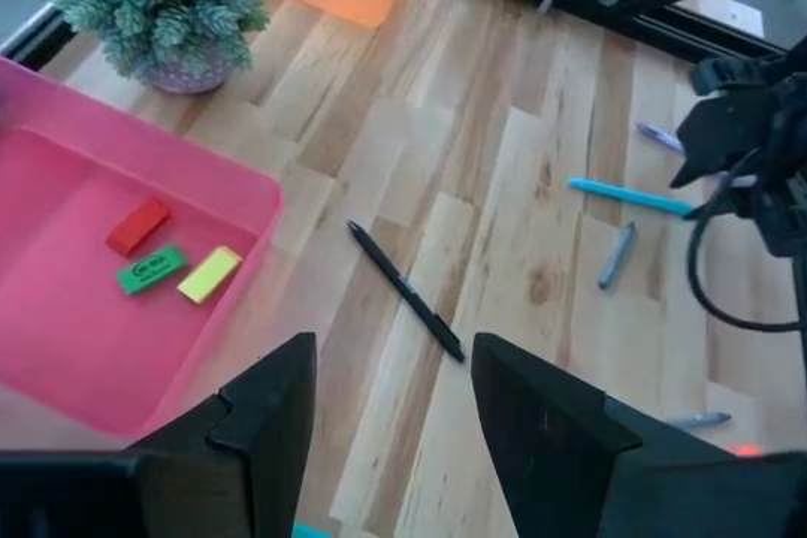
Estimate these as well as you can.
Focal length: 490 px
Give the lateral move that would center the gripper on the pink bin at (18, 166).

Left by 27.6 centimetres

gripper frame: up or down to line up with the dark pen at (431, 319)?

Down

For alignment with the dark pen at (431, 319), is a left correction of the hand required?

No

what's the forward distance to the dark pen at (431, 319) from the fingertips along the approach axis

24.5 centimetres

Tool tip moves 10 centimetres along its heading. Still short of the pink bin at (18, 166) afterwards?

Yes

